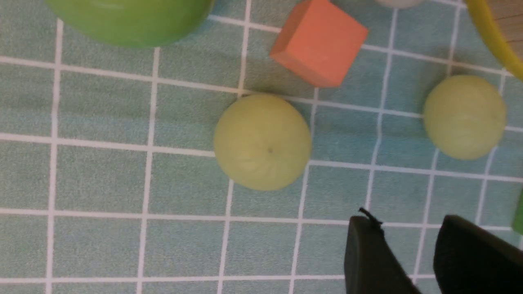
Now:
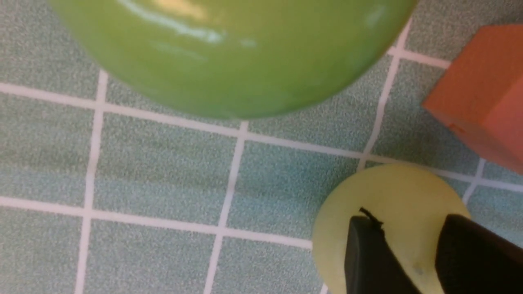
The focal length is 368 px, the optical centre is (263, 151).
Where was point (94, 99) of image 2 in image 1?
[53, 62]
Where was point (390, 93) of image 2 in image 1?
[247, 49]
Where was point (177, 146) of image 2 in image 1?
[112, 90]
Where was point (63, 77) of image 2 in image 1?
[32, 48]
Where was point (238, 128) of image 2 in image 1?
[151, 75]
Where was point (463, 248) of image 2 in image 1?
on the gripper
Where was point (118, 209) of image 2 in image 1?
[75, 136]
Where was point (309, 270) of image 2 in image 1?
[215, 173]
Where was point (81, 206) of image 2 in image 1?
[49, 135]
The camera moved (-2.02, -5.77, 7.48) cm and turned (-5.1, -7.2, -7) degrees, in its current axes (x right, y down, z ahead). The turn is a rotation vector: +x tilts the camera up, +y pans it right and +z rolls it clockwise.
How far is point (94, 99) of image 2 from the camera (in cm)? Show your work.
Match in image 1: (53, 62)
Lens distortion: small
Without the rotation = (53, 62) rotated by (5.1, 7.2, 7) degrees = (119, 11)
Parallax in y = 11 - 99 = -88 px
Pixels from centre = 11 - 151 = -140 px
Depth = (focal length · move down - pixels from centre · move ahead) / parallax = (368 · (-5.77) - (-140) · 7.48) / (-88) = (-2123.36 - (-1047.2)) / (-88) = -1076.16 / (-88) = 12.2 cm
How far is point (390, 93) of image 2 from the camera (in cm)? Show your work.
Match in image 1: (247, 49)
Lens distortion: small
Without the rotation = (247, 49) rotated by (5.1, 7.2, 7) degrees = (309, 14)
Parallax in x = 309 - 390 = -81 px
Pixels from centre = 309 - 263 = 46 px
Depth = (focal length · move right - pixels from centre · move ahead) / parallax = (368 · (-2.02) - 46 · 7.48) / (-81) = (-743.36 - 344.08) / (-81) = -1087.44 / (-81) = 13.4 cm
